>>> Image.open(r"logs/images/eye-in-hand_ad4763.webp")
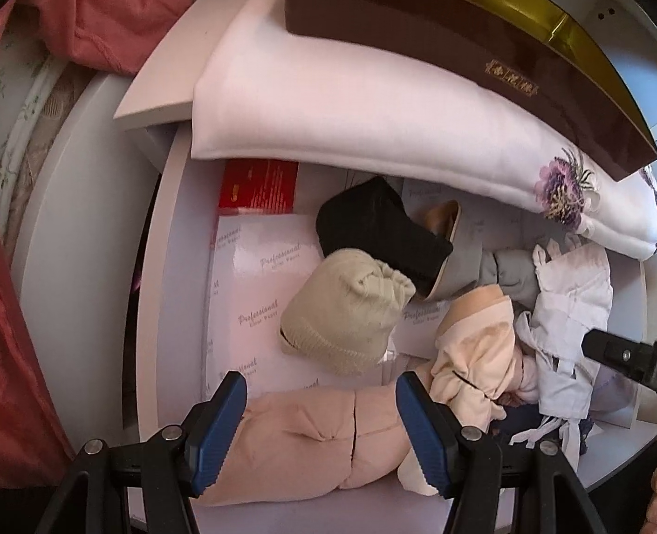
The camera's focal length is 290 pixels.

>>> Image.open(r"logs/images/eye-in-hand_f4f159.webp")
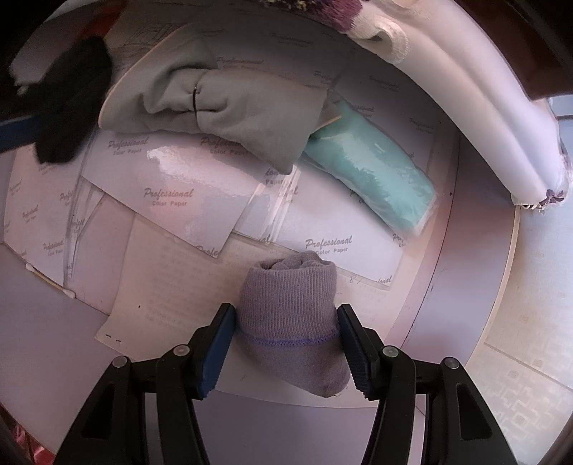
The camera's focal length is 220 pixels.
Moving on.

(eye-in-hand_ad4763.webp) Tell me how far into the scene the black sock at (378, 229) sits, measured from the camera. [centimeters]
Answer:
20.3 cm
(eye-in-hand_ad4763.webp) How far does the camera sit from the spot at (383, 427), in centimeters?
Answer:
17.4 cm
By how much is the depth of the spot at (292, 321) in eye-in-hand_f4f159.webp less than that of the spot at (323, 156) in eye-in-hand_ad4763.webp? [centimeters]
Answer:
4.3 cm
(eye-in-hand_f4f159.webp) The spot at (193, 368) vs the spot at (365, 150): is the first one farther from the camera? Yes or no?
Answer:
no
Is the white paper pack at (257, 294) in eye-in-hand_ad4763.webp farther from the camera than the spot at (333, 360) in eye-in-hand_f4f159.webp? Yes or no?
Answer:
yes
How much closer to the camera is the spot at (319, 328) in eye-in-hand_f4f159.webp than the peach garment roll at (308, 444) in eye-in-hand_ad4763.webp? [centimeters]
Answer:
5.4 cm
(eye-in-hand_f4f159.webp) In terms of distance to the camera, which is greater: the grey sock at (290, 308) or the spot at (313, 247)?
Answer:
the spot at (313, 247)
